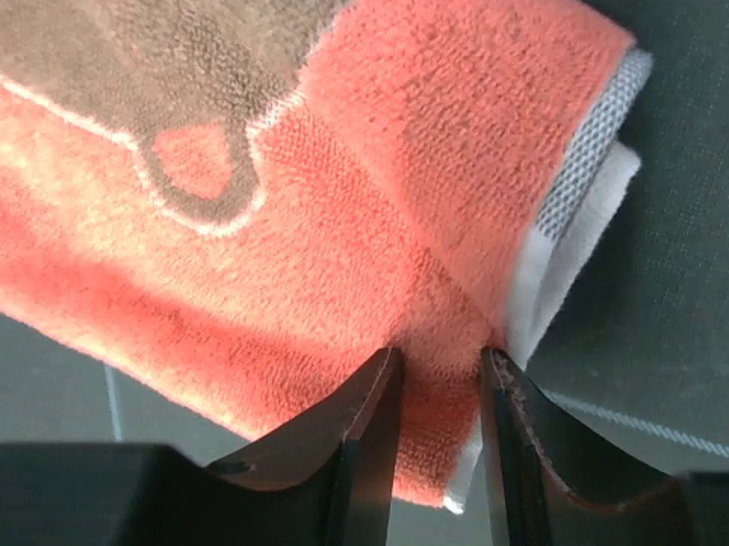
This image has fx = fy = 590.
how far ahead of the gripper tips is the towel near 263,158 along its axis
(in mm)
Answer: 29 mm
left or right of the jaws: the towel near 263,158
Answer: left
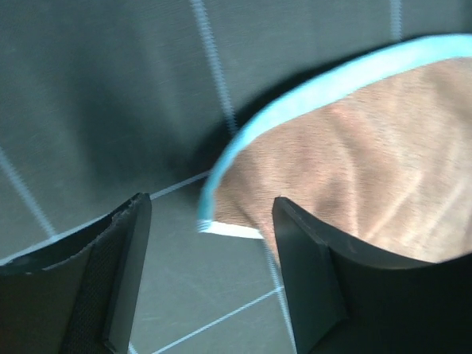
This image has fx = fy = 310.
how far ahead of the gripper tips is the rust-brown towel near 366,145 along its axis
(in mm)
Answer: 45 mm
left or right of the jaws: the rust-brown towel near 366,145
Answer: right
